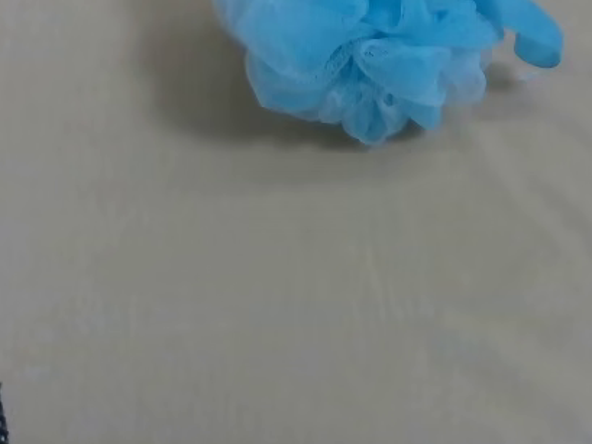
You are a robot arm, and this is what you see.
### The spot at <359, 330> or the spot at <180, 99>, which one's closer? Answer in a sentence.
Depth-wise, of the spot at <180, 99> and the spot at <359, 330>, the nearer is the spot at <359, 330>.

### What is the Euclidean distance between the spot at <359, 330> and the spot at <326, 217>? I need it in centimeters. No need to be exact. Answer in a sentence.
The distance from the spot at <359, 330> to the spot at <326, 217> is 6 cm.

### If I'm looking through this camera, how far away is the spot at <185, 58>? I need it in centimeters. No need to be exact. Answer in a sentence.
The camera depth at the spot at <185, 58> is 48 cm.

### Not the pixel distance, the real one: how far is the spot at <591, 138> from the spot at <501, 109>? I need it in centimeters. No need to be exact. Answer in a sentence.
The estimated distance from the spot at <501, 109> to the spot at <591, 138> is 5 cm.

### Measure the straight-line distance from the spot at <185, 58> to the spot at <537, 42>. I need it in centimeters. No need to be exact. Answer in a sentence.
The vector from the spot at <185, 58> to the spot at <537, 42> has a length of 18 cm.

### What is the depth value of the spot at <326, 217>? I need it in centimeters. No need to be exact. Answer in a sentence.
In this image, the depth of the spot at <326, 217> is roughly 42 cm.

